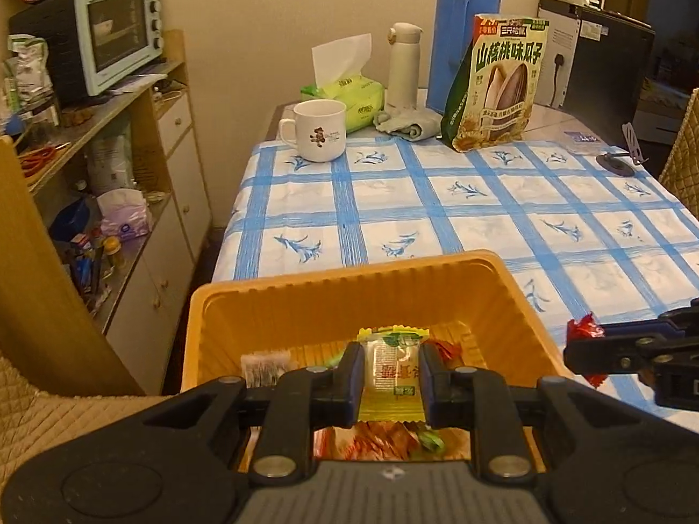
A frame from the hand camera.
After img = np.fliplr(img), which side of the yellow-green snack packet located at (393, 377) is the toaster oven located at (113, 33) on, left or right?
right
Which is nearer to bumping into the top border of the picture: the yellow-green snack packet located at (393, 377) or the toaster oven located at (113, 33)?
the toaster oven
Which direction word would mislead someone about where the white mug located at (320, 129) is relative to the toaster oven located at (113, 33), left or right?
left
If a ripple spread out evenly in all directions from the camera, which object would it pass second, the white mug located at (320, 129) or the yellow-green snack packet located at (393, 377)?
the white mug
